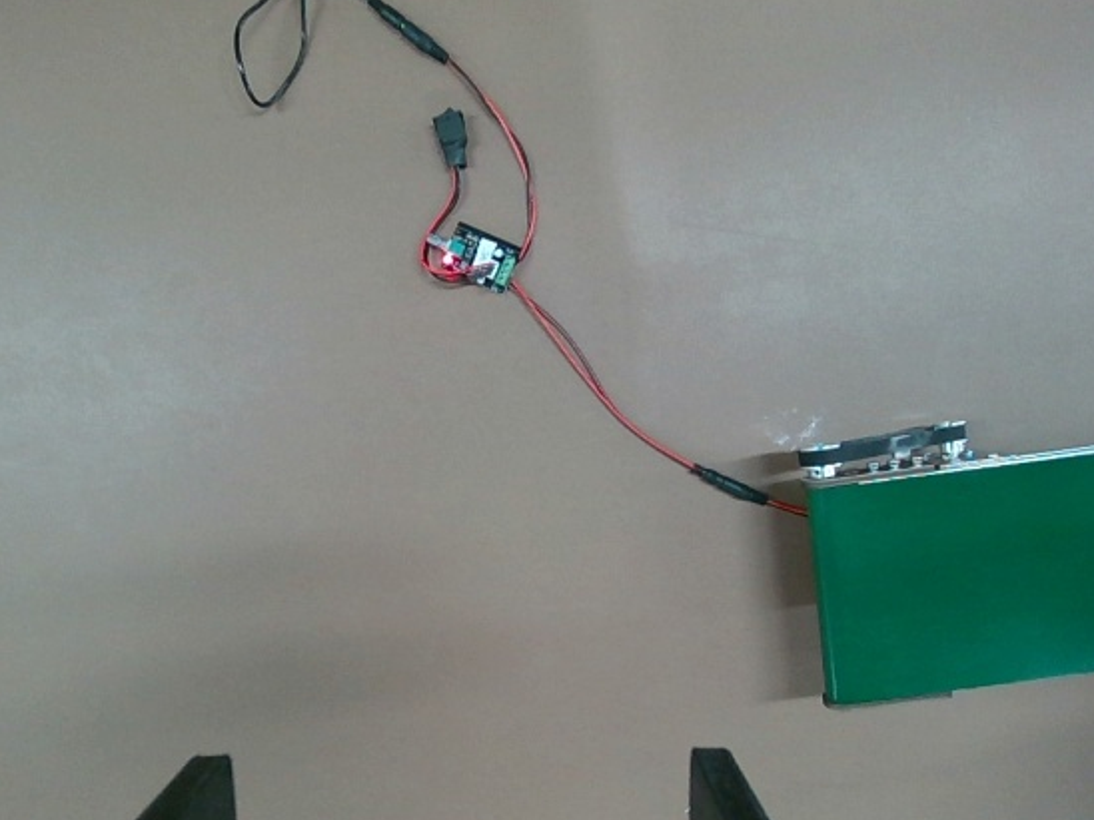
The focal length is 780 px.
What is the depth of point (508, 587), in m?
0.584
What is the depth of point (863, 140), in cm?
53.9
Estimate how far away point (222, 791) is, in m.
0.144
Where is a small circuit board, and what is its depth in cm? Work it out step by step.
Pixel: (484, 258)
Opposite edges: (447, 243), (511, 271)
Apparent size = √((511 − 447)² + (271 − 243)²) = 70 px
True size ≈ 4.9 cm
Depth = focal length × true size ÷ apparent size = 780 × 4.9 ÷ 70 = 54.6 cm
